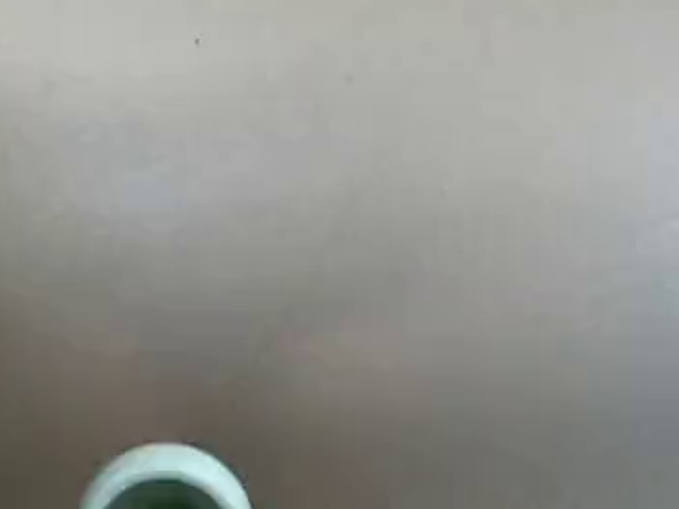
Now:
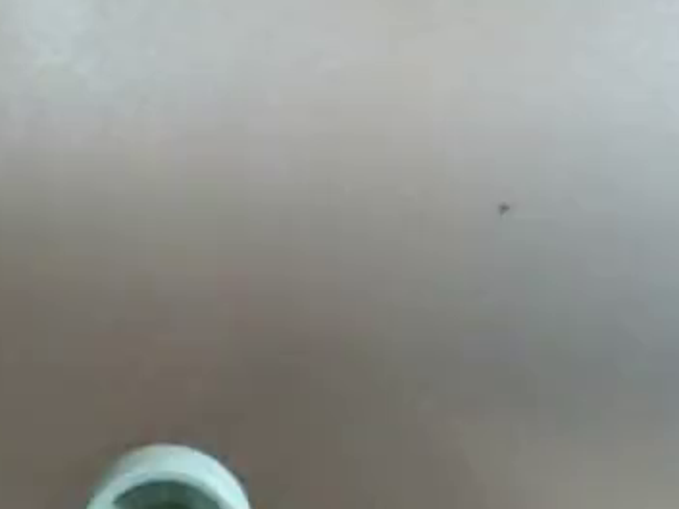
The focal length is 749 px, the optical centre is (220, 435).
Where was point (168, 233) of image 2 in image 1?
[468, 301]
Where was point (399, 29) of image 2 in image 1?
[654, 113]
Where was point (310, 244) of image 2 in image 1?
[604, 301]
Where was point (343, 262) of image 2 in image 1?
[638, 314]
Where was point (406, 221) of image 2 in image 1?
out of view
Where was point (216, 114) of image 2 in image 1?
[500, 196]
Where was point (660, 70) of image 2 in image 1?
out of view
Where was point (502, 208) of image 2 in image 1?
out of view
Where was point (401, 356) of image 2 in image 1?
out of view
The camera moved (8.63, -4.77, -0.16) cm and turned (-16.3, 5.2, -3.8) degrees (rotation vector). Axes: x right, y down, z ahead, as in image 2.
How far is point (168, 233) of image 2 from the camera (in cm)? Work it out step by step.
In image 1: (468, 301)
Lens distortion: small
Without the rotation = (468, 301) rotated by (16.3, -5.2, 3.8) degrees = (430, 86)
Parallax in x = 430 − 168 = 262 px
Pixels from centre = 430 − 220 = 210 px
Depth = (focal length × move right − pixels from centre × move ahead) / parallax = (749 × 8.63 − 210 × (-0.16)) / 262 = (6463.87 − (-33.6)) / 262 = 6497.47 / 262 = 24.8 cm
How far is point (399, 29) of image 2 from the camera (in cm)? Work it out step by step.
In image 1: (654, 113)
Lens distortion: small
Without the rotation = (654, 113) rotated by (16.3, -5.2, 3.8) degrees = (664, -122)
Parallax in x = 664 − 399 = 265 px
Pixels from centre = 664 − 220 = 444 px
Depth = (focal length × move right − pixels from centre × move ahead) / parallax = (749 × 8.63 − 444 × (-0.16)) / 265 = (6463.87 − (-71.04)) / 265 = 6534.91 / 265 = 24.7 cm
